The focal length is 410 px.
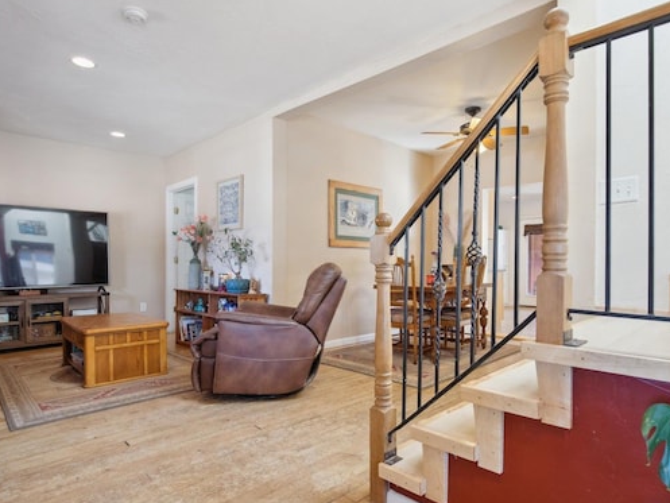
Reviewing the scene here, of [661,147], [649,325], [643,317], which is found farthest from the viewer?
[661,147]

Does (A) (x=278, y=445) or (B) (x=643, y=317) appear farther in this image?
(A) (x=278, y=445)

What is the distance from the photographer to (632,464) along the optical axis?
1073 mm

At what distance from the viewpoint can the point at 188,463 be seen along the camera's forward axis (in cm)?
206

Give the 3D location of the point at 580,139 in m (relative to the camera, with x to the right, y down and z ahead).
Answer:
(1.31, -0.60, 2.13)

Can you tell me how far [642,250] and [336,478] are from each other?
1.87 meters

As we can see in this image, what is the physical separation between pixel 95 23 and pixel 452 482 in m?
3.35

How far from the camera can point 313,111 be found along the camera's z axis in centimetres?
444

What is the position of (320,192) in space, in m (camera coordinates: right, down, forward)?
(-0.17, -0.69, 4.81)

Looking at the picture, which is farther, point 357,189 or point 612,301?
point 357,189

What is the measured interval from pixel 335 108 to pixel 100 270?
12.0 ft

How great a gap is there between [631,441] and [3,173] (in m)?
6.37

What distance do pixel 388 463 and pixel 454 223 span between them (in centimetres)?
493

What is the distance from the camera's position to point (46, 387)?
3343 millimetres

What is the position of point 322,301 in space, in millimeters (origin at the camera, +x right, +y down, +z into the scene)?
(-86, 370, 3052)

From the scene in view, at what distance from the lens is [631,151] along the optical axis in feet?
6.65

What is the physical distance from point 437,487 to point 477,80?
3.38 m

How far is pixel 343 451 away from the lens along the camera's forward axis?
2.15m

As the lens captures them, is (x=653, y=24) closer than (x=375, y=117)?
Yes

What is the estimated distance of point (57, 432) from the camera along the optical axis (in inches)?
97.8

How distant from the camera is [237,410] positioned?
2.78 m

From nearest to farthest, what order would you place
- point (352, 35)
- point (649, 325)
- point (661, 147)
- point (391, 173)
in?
point (649, 325) → point (661, 147) → point (352, 35) → point (391, 173)

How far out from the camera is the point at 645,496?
1055 millimetres
